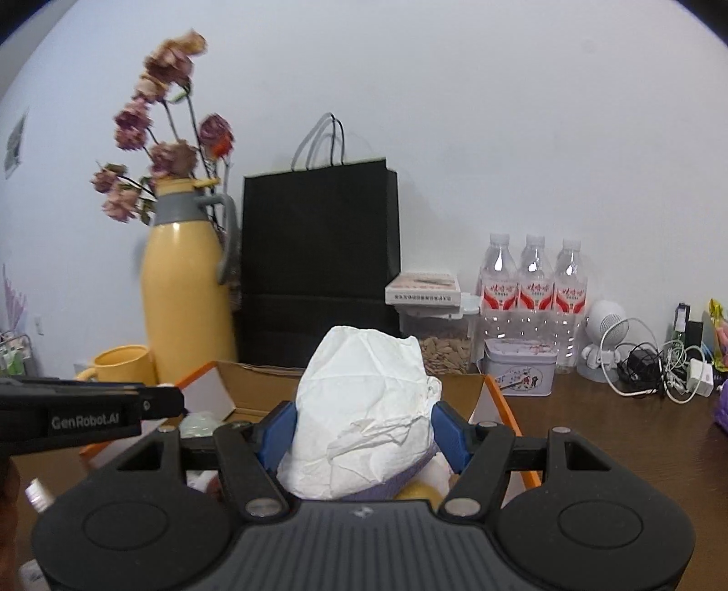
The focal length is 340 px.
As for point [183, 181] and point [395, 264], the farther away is point [395, 264].
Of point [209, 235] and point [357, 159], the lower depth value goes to point [209, 235].
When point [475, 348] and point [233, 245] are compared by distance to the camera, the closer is point [233, 245].
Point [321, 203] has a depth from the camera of 48 cm.
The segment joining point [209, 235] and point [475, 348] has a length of 43 cm.
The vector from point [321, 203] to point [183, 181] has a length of 21 cm.
